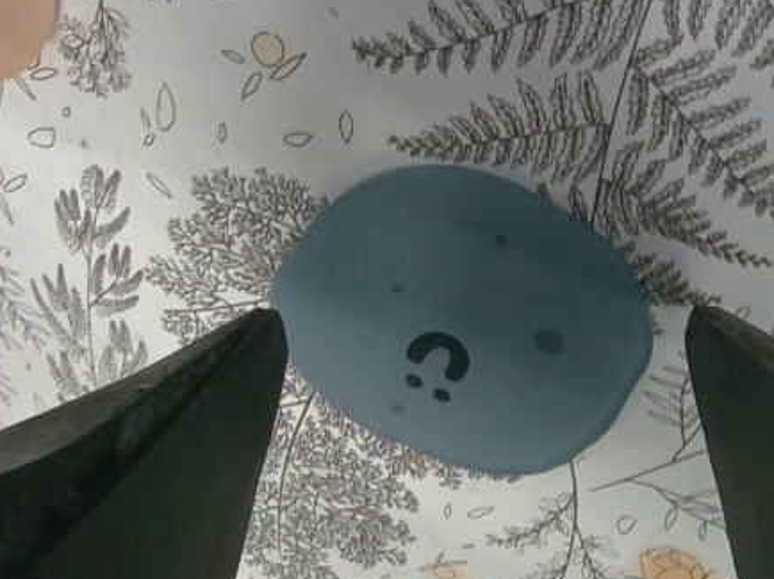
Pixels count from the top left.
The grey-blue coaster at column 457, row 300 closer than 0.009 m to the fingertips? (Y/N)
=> N
